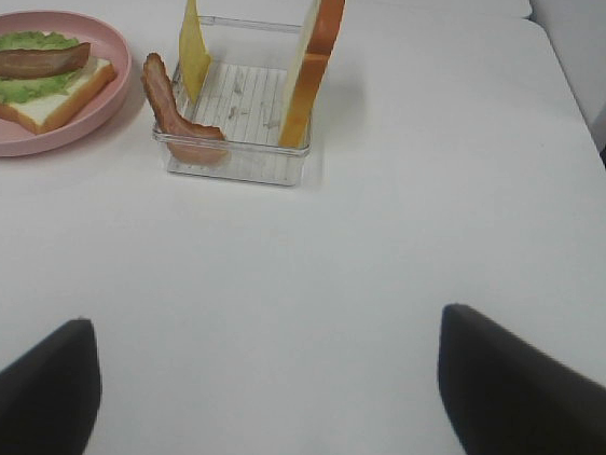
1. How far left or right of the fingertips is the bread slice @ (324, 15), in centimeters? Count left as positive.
-5.6
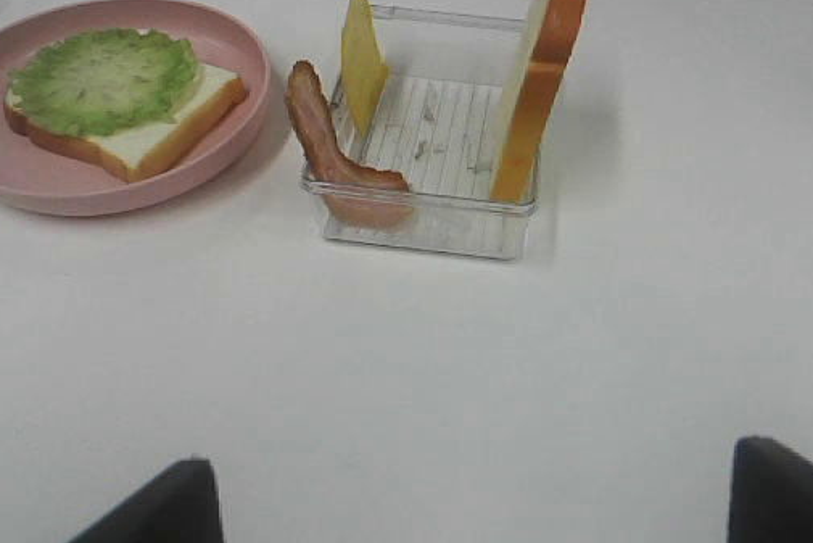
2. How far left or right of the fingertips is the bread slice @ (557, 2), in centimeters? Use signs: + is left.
-5.6
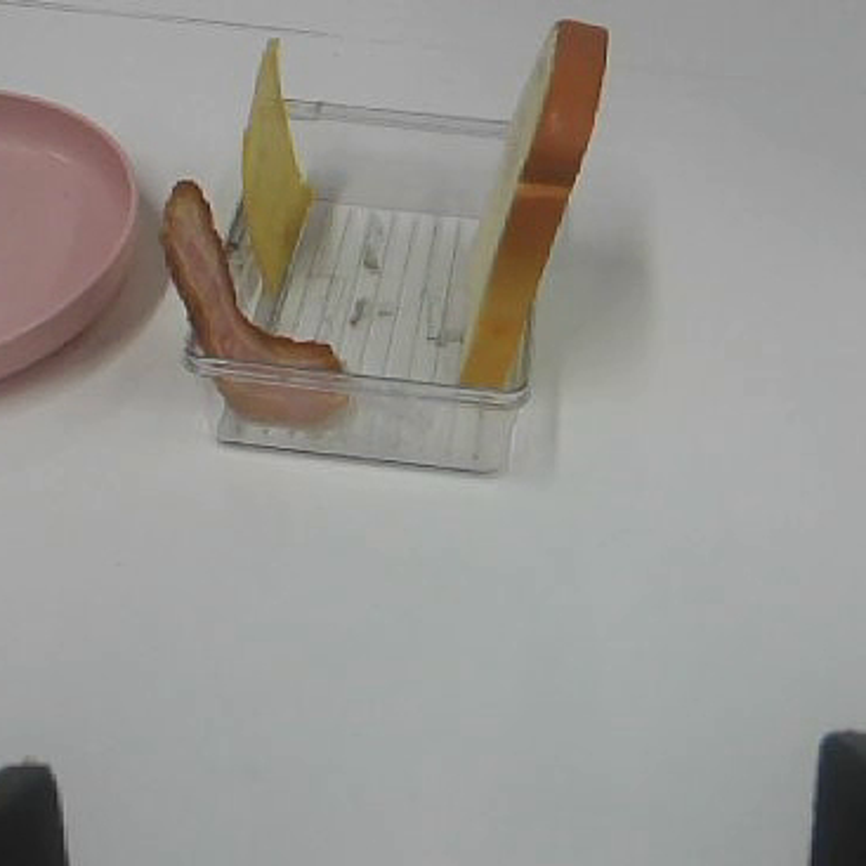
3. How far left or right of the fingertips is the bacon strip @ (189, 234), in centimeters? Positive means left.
+7.8
